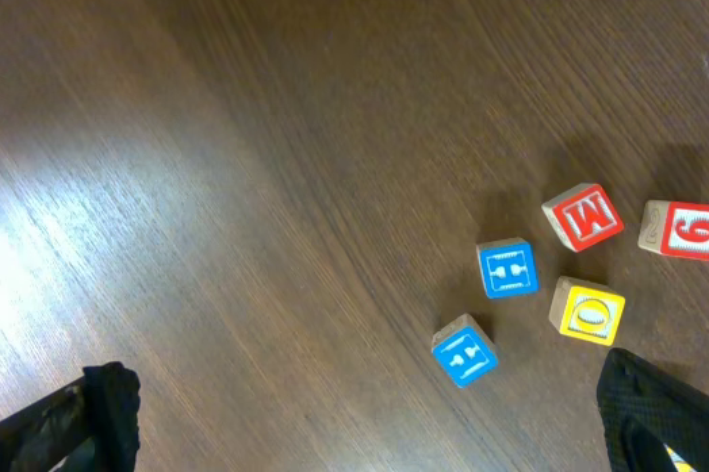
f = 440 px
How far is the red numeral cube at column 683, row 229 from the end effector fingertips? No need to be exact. Approximately 24 centimetres.
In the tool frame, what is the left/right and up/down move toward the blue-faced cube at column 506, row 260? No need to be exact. Right by 9 centimetres; down by 6 centimetres.
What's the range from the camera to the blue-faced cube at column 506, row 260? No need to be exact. Approximately 26 centimetres.
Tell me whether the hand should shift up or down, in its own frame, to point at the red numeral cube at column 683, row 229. Down.
